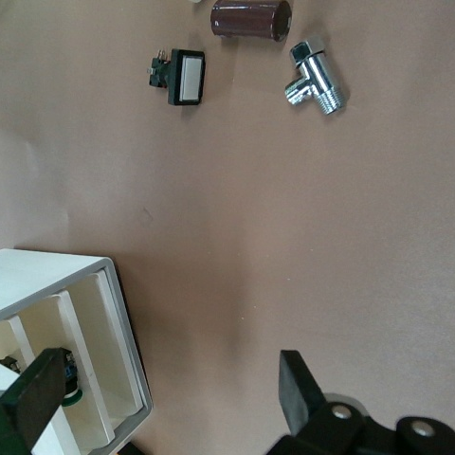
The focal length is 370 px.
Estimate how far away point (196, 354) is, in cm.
49.8
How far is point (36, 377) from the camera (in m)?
0.124
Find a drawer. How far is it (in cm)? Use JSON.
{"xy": [112, 323], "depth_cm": 55.7}
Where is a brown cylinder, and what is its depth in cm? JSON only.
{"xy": [250, 17], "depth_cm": 29.1}
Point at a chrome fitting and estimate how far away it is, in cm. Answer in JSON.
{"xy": [315, 84], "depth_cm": 28.3}
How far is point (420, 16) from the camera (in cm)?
24.6
